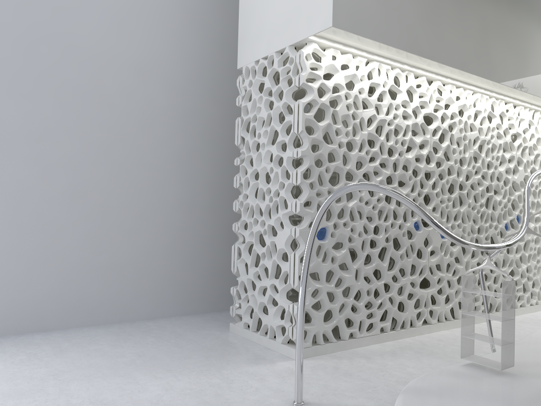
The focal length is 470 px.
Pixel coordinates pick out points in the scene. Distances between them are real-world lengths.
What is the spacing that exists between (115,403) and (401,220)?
3.53 meters

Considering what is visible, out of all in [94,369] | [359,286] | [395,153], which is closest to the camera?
[94,369]

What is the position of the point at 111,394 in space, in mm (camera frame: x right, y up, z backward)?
(-1204, -1449, -3554)

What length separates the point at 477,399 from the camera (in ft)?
10.7

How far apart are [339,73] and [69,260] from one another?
3.71 metres

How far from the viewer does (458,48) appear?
17.6ft

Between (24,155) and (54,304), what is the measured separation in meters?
1.72

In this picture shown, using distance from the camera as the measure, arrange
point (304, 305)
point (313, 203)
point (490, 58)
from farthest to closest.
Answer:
1. point (490, 58)
2. point (313, 203)
3. point (304, 305)

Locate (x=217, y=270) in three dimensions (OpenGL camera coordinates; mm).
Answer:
(-739, -947, -6586)

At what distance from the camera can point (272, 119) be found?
16.3ft

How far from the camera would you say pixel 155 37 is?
6.06m

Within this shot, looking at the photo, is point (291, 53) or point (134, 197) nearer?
point (291, 53)

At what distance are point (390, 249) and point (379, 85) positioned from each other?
1833mm

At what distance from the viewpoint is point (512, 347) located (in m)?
3.84

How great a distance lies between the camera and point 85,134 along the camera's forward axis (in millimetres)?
5563

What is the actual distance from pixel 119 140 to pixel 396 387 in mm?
4177

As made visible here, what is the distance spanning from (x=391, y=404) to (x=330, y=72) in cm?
315

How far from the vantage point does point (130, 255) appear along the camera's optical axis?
19.3 feet

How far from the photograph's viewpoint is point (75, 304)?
18.0ft

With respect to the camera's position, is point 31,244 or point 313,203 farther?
point 31,244

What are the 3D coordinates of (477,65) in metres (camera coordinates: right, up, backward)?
(2.47, 1.64, -5.59)

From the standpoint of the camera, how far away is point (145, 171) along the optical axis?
5984mm
